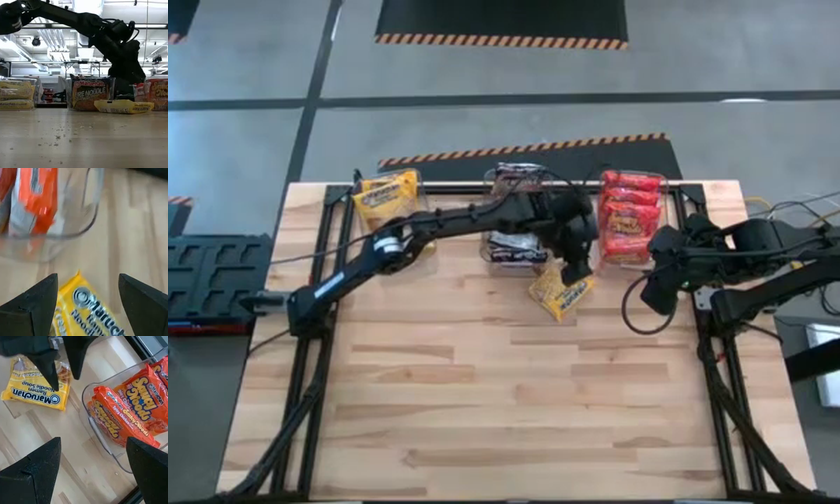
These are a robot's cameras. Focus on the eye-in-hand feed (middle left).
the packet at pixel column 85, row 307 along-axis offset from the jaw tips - 4 cm.
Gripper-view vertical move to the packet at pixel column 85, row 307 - Down.
